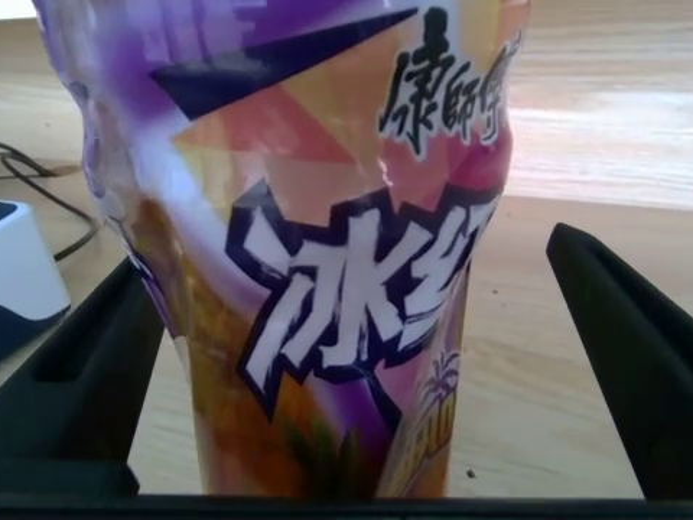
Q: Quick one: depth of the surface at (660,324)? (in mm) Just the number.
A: 87
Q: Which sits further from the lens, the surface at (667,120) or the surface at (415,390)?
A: surface at (667,120)
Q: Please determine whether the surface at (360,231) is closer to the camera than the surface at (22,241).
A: Yes.
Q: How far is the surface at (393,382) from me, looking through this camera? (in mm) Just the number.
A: 66
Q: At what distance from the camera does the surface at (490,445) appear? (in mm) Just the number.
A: 185
